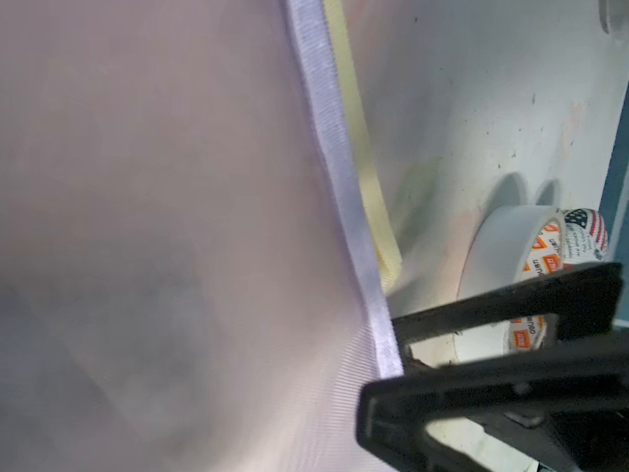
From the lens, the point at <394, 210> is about 18.2cm away.
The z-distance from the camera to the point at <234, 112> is 10.8cm.
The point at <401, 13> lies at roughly 16.4cm from the camera.
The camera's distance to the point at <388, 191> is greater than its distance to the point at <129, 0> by 9.3cm.
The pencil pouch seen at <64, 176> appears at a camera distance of 7.5cm.
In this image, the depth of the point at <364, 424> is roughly 12.4cm.
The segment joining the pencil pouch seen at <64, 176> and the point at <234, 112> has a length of 4.6cm.
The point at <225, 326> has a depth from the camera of 11.4cm.
